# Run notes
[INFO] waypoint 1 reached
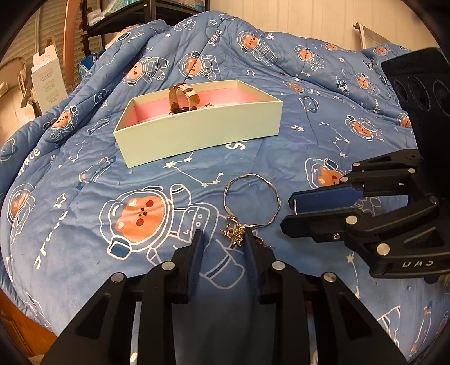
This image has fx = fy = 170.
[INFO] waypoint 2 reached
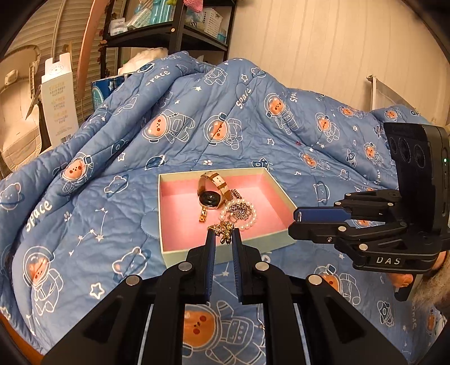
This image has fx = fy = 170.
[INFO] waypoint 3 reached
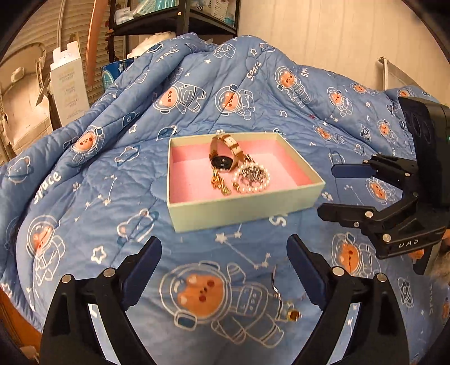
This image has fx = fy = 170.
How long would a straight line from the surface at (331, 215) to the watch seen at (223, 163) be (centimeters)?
19.4 cm
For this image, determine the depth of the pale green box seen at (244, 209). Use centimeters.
19.3 cm
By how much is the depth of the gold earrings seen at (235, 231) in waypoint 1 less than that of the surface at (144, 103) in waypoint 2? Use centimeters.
19.8 cm
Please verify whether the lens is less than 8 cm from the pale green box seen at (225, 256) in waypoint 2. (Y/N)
N
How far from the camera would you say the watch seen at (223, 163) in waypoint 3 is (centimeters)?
28.5 cm
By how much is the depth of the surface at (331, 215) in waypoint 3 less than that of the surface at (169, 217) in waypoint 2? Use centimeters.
13.6 cm
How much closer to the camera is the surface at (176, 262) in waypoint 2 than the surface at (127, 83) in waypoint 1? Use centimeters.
10.8 cm
